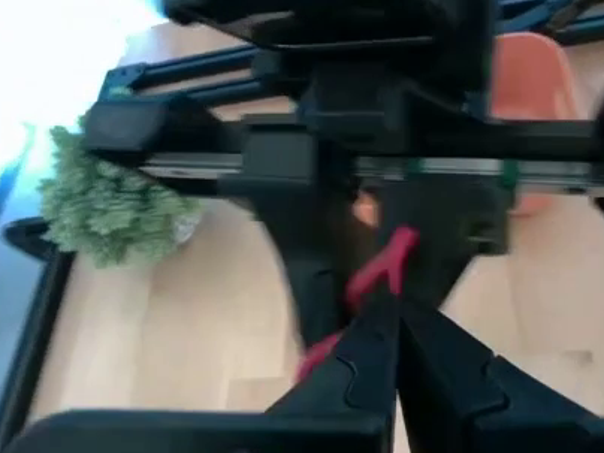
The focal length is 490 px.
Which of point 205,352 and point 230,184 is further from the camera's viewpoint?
point 205,352

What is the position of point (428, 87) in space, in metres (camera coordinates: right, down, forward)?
(0.033, -0.037, 0.125)

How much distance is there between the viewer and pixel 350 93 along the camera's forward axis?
0.12 m

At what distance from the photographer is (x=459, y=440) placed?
0.206ft

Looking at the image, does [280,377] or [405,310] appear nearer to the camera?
[405,310]

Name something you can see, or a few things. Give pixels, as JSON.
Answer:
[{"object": "red rubber band", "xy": [380, 269]}]

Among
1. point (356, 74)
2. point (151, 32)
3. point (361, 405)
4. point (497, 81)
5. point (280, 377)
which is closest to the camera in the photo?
point (361, 405)

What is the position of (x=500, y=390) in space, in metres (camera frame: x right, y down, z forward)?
(0.026, 0.022, 0.061)

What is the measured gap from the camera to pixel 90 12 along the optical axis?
2571 mm

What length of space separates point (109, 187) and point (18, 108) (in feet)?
7.58

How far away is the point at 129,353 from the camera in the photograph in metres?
0.45

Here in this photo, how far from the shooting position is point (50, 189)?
1.322 ft

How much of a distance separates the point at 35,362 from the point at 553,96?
1.702ft

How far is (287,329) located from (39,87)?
2.41 metres

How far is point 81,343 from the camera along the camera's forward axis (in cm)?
47.2

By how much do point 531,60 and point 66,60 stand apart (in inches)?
98.60

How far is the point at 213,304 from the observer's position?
44.8 cm

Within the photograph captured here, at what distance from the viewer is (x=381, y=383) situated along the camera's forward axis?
0.07m
